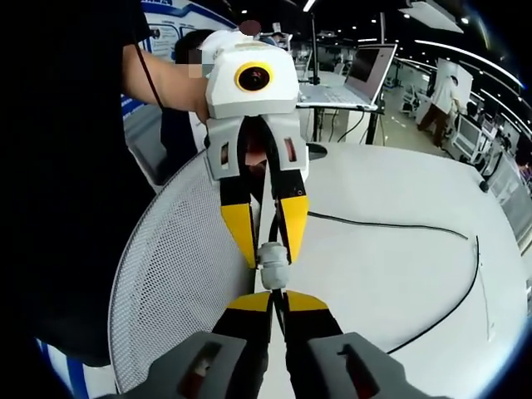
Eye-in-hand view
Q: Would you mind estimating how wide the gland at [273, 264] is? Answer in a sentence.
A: From the image, the width of the gland at [273, 264] is estimated at 2.1 cm.
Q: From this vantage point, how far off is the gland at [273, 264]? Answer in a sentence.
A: In this image, the depth of the gland at [273, 264] is roughly 11.3 cm.
